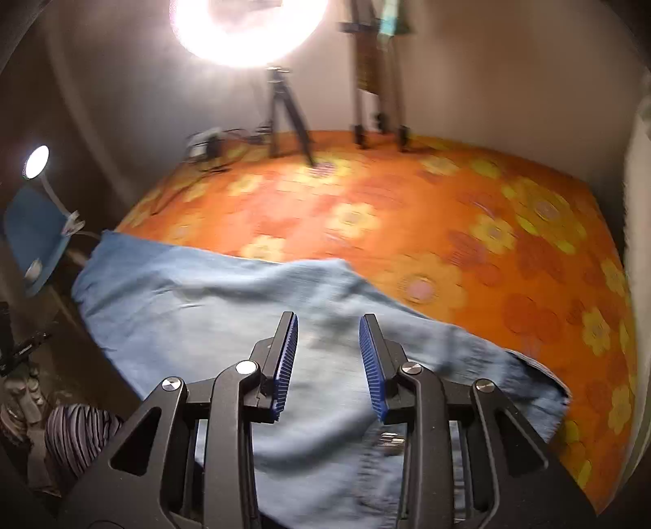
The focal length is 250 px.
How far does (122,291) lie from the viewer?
13.16 inches

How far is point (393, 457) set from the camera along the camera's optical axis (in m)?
0.141

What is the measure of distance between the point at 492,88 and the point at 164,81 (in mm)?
900

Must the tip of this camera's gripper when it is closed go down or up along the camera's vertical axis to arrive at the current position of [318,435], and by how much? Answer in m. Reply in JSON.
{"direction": "down", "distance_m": 0.107}

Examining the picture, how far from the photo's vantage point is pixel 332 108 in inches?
20.02

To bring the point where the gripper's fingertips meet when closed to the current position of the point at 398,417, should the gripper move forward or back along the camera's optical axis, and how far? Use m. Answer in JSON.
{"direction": "back", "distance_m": 0.066}

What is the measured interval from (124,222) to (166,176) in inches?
8.23

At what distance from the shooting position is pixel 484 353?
0.556 feet

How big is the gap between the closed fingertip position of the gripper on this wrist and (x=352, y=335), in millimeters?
90

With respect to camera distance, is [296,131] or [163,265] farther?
[296,131]

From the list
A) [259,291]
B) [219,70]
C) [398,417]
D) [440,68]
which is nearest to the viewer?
[398,417]

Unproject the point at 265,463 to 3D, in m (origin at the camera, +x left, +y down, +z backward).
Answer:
(0.051, 0.172, -0.152)

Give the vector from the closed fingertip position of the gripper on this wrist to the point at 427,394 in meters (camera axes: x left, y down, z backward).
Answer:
(-0.029, 0.004, 0.067)

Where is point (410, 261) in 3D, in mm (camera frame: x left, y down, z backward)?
(-103, 4, -294)

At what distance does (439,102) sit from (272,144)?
37.1cm

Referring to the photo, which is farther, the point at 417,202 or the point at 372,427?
the point at 417,202

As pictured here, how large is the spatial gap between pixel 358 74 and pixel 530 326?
0.484 meters

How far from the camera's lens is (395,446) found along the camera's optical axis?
146mm

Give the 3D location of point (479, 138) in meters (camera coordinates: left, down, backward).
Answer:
(-0.328, -0.255, -0.416)

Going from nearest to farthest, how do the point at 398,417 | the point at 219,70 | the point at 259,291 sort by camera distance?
1. the point at 398,417
2. the point at 259,291
3. the point at 219,70

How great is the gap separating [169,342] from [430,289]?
325mm

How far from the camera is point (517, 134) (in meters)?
0.357

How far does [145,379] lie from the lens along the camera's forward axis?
0.737 feet

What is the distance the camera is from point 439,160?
0.420 meters

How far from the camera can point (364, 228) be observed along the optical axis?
0.342m

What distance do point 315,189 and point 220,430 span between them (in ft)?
1.334

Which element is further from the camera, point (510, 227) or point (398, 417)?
point (510, 227)
